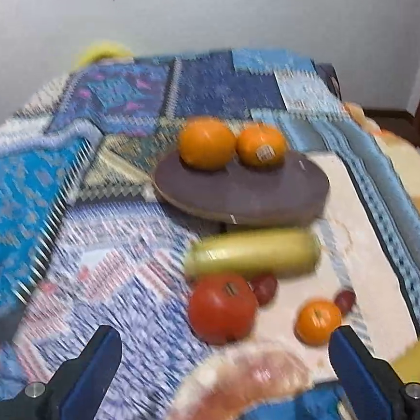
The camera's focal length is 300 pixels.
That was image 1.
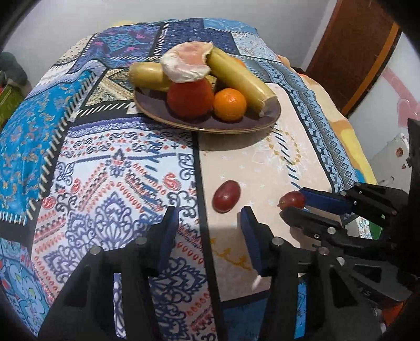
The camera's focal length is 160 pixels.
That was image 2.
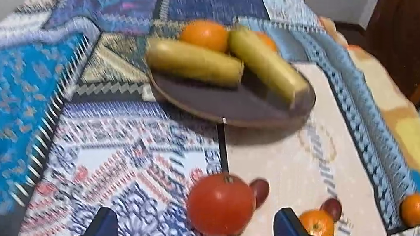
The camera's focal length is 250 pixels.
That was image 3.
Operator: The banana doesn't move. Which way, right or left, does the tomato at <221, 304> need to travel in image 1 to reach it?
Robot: right
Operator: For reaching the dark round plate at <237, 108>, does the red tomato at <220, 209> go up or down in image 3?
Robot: up
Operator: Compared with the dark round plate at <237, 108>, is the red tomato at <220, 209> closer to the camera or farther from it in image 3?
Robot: closer
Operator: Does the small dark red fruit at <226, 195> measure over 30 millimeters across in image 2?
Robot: nope
